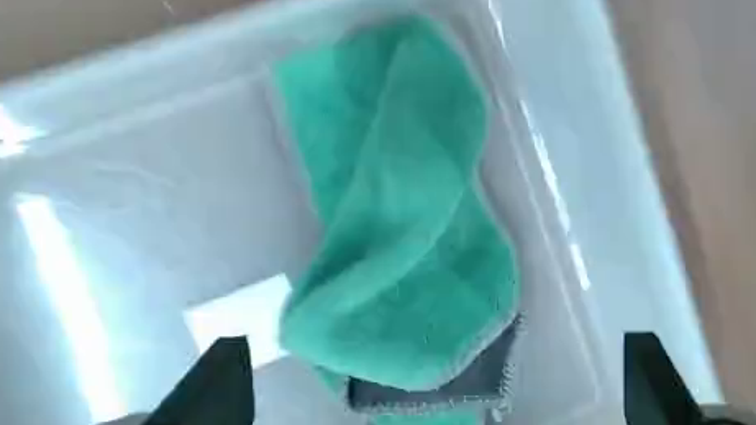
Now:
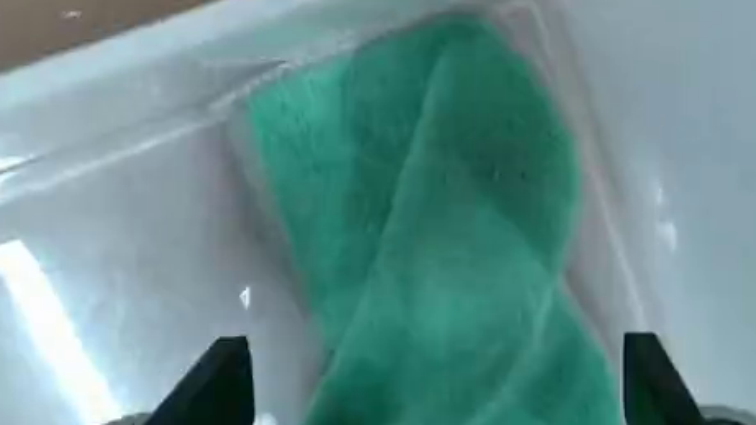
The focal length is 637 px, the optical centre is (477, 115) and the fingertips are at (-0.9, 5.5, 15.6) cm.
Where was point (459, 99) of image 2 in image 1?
[415, 70]
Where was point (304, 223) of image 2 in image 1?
[311, 148]
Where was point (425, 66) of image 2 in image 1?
[390, 48]
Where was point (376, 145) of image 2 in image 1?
[358, 97]
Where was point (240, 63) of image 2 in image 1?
[275, 43]
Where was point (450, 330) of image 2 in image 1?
[399, 210]
